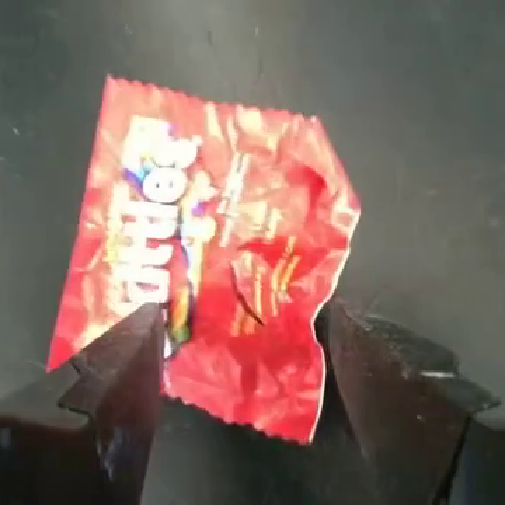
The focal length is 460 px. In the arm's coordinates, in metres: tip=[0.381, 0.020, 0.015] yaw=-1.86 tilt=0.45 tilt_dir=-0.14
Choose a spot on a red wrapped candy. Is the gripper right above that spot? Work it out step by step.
Red wrapped candy: at (211, 253)
Where the gripper would land: (244, 324)
Error right in the picture ≈ -0.009 m
Error up in the picture ≈ 0.018 m
Picture right, in the arm's axes = (cos(yaw), sin(yaw)) = (cos(-1.86), sin(-1.86)) = (-0.285, -0.958)
Picture up, in the arm's axes = (-sin(yaw), cos(yaw)) = (0.958, -0.285)
Move = error right × picture right + error up × picture up = -0.009 × (-0.285, -0.958) + 0.018 × (0.958, -0.285) = (0.020, 0.003) m
Goal = tip + move = (0.381, 0.020) + (0.020, 0.003) = (0.401, 0.023) m
Length of the move = √(0.020² + 0.003²) = 0.02022 m
Lined up (within 0.02 m)? 0.02022 ≥ 0.02, so no
